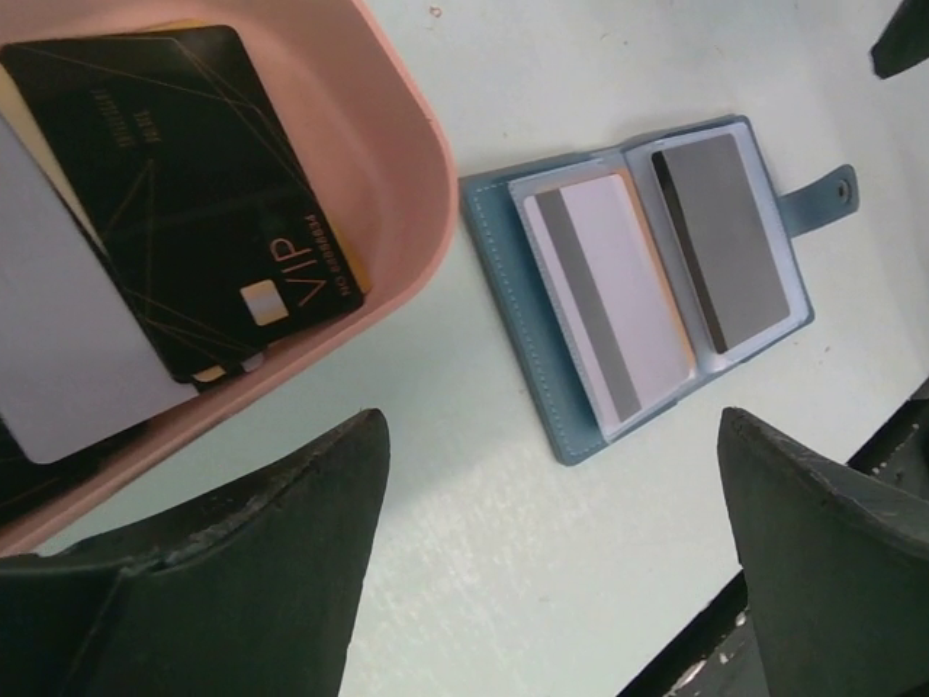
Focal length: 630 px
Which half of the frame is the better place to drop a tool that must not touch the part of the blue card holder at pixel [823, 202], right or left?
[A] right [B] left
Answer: B
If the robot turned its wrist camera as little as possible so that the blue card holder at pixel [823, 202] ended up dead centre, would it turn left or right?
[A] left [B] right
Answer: B
